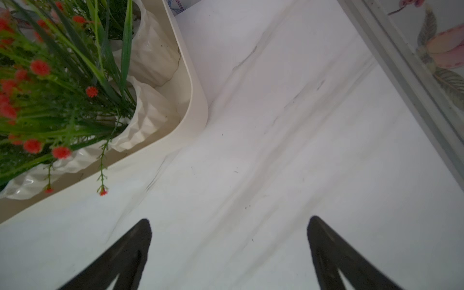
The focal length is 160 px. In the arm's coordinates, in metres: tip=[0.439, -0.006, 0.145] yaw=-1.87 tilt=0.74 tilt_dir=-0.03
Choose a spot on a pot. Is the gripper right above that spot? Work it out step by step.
Pot: at (148, 118)
Going straight down, the gripper lands at: (249, 205)
Offset right in the image ~ -0.115 m
Offset up in the image ~ 0.097 m
Image right, in the arm's axes = (cos(yaw), sin(yaw)) = (cos(-1.87), sin(-1.87)) = (-0.295, -0.956)
Image up, in the arm's axes = (-sin(yaw), cos(yaw)) = (0.956, -0.295)
Move = offset right * image right + offset up * image up = -0.115 * (-0.295, -0.956) + 0.097 * (0.956, -0.295) = (0.127, 0.081) m
Target = tip + move = (0.439, -0.006) + (0.127, 0.081) = (0.566, 0.075) m
Length of the move = sqrt(0.127**2 + 0.081**2) = 0.151 m
Lined up (within 0.02 m)? 0.151 >= 0.02, so no
